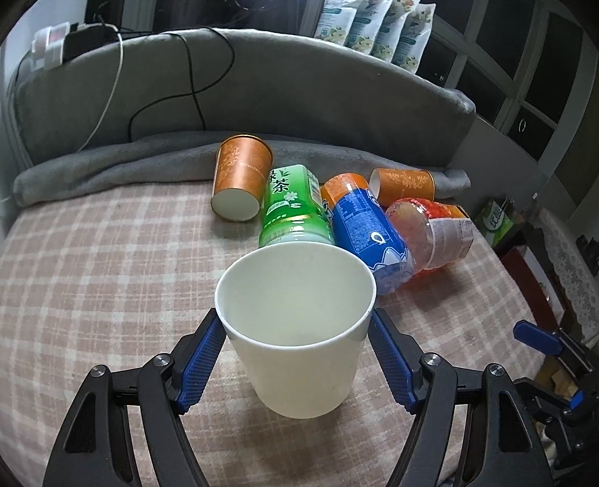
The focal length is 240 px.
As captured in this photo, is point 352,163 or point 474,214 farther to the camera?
point 474,214

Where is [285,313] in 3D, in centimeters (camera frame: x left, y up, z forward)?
(0.9, -4.5, 15.1)

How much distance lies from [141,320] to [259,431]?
131 mm

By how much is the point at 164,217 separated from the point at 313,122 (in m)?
0.24

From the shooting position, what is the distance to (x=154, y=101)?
234mm

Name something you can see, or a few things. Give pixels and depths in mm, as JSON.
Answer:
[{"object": "folded grey blanket", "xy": [107, 165], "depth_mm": 236}]

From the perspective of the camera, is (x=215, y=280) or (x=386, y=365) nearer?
(x=386, y=365)

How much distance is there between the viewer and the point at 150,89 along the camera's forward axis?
0.716 feet

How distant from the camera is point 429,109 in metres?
0.33

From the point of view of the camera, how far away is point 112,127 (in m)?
0.23

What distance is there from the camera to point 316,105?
0.994 ft

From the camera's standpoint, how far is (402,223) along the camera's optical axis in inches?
9.09

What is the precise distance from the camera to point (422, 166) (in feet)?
1.42

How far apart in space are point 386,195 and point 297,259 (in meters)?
0.22

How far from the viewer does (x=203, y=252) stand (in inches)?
8.95

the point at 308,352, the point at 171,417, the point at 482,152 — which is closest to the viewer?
the point at 171,417

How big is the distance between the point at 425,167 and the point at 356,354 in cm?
45.2

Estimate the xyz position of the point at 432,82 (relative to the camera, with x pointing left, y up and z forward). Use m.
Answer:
(-0.770, 0.938, 1.006)
